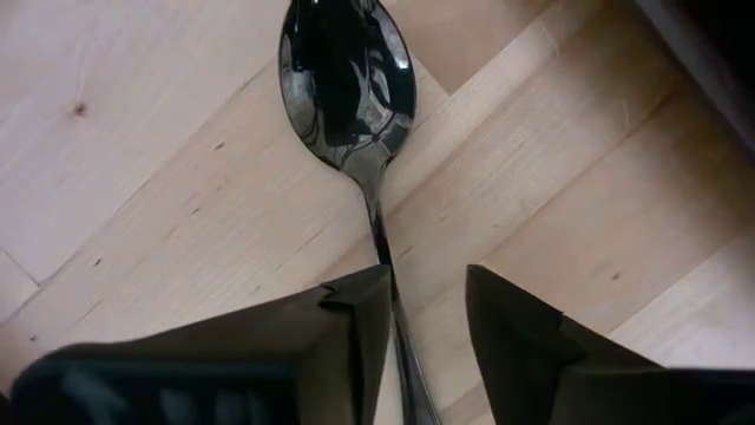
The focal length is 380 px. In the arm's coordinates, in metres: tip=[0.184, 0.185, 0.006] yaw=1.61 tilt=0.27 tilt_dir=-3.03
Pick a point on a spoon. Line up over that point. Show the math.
Spoon: at (348, 71)
Going straight down, the gripper lands at: (414, 278)
Gap right in the image ≈ -0.018 m
Gap up in the image ≈ 0.058 m
Image right, in the arm's axes = (cos(yaw), sin(yaw)) = (cos(1.61), sin(1.61)) = (-0.039, 0.999)
Image up, in the arm's axes = (-sin(yaw), cos(yaw)) = (-0.999, -0.039)
Move = gap right * image right + gap up * image up = -0.018 * (-0.039, 0.999) + 0.058 * (-0.999, -0.039) = (-0.057, -0.020) m
Goal = tip + move = (0.184, 0.185) + (-0.057, -0.020) = (0.127, 0.165) m
Length of the move = sqrt((-0.057)^2 + (-0.020)^2) = 0.060 m
Lined up before the move (within 0.02 m)? 0.060 >= 0.02, so no
